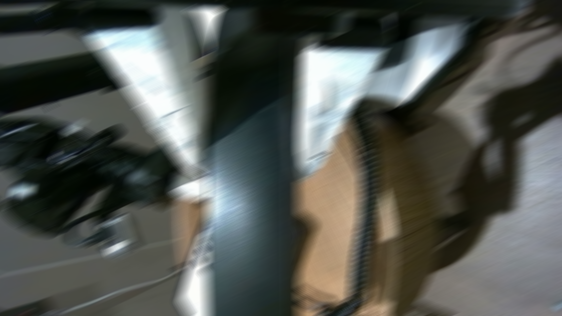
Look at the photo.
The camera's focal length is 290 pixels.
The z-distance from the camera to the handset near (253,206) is 10 centimeters.
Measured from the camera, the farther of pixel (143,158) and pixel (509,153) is pixel (509,153).
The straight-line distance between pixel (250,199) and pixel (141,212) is 107 centimeters.
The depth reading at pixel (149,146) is 103 centimeters.
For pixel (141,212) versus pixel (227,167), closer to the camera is pixel (227,167).
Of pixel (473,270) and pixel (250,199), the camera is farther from pixel (473,270).
